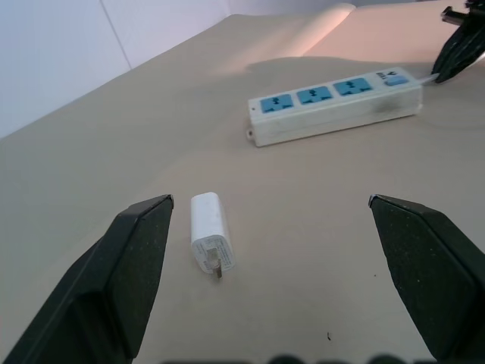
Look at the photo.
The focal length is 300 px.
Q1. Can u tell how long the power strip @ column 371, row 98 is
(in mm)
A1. Best guess, 177 mm.

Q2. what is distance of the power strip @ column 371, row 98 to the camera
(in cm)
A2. It's about 30.5 cm away.

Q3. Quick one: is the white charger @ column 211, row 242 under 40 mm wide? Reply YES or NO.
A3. YES

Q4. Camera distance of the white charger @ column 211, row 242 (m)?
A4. Approximately 0.208 m.

